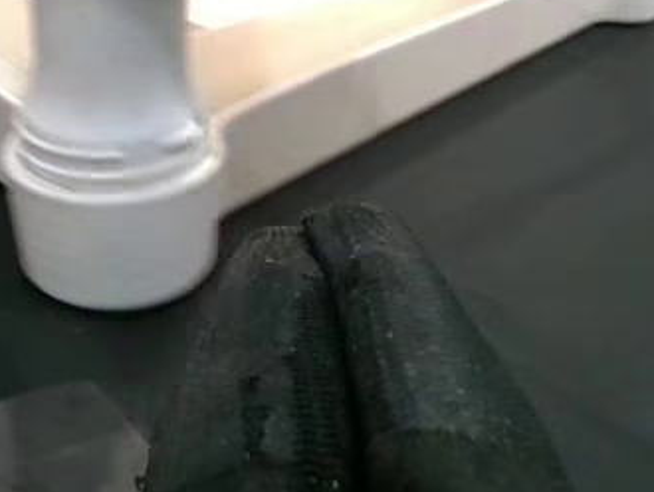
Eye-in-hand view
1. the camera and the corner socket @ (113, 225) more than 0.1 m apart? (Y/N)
Y
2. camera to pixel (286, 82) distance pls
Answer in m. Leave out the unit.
0.245
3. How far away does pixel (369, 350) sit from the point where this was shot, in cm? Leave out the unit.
7.0
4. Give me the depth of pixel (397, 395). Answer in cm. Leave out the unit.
6.6
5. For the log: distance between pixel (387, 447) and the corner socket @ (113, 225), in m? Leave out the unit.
0.144
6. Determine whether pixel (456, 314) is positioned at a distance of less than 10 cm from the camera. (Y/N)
Y
